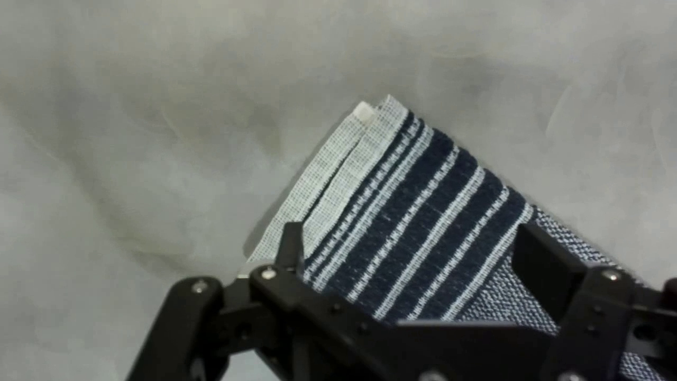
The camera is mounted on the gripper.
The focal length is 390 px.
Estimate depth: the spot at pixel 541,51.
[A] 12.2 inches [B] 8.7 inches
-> [B]
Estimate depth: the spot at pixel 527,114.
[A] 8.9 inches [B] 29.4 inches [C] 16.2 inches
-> [A]
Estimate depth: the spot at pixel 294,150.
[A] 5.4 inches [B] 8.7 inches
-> [B]
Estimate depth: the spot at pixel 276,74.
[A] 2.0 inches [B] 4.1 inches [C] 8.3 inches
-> [C]
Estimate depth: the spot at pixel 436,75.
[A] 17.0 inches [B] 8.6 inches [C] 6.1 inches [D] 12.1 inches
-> [B]
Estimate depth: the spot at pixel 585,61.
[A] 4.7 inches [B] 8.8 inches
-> [B]
